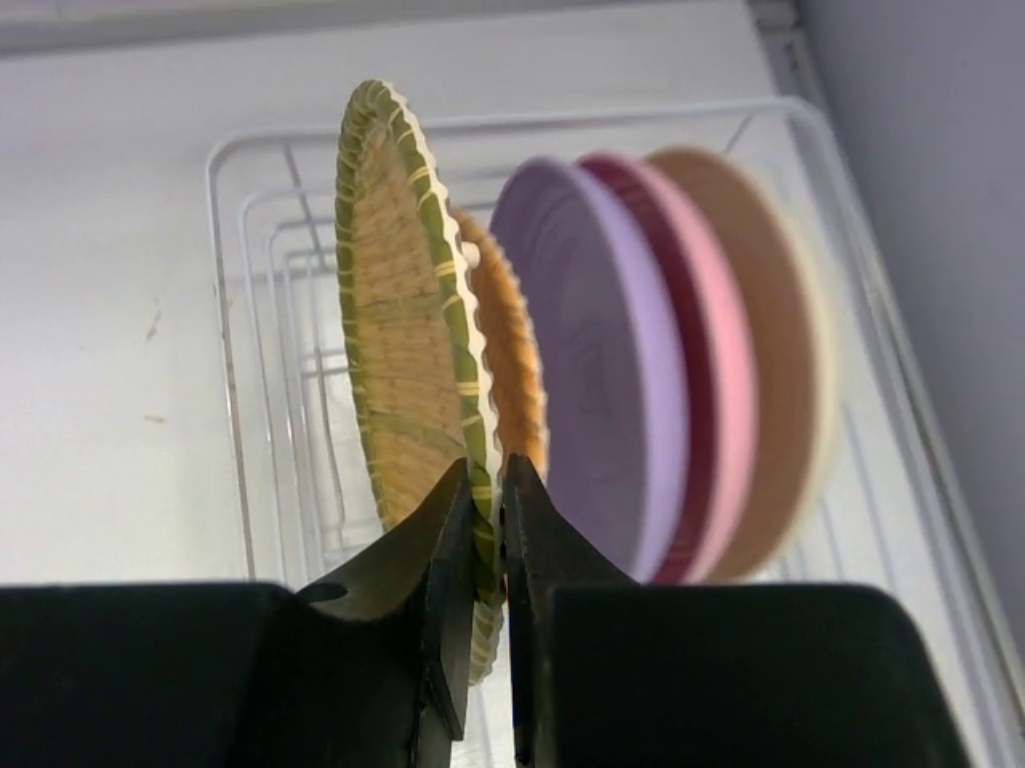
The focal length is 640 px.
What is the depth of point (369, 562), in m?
0.09
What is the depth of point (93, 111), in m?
0.39
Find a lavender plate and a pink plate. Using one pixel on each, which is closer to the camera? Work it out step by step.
Lavender plate: at (570, 224), depth: about 23.2 cm
Pink plate: at (681, 239), depth: about 20.4 cm
Comparison: 20.4 < 23.2
Closer to the camera: pink plate
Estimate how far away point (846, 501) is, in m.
0.41
